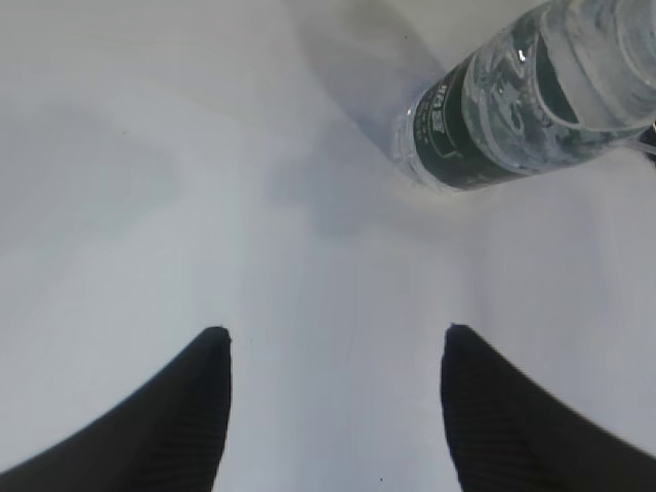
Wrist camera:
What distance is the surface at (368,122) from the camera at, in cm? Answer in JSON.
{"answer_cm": 28.2}
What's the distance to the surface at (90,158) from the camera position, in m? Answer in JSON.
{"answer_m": 0.252}
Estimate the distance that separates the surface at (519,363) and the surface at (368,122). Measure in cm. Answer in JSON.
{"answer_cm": 16.4}
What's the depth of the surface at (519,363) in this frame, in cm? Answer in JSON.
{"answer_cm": 29.4}
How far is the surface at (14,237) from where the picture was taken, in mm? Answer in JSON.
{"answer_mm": 244}
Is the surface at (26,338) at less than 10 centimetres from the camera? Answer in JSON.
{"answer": false}
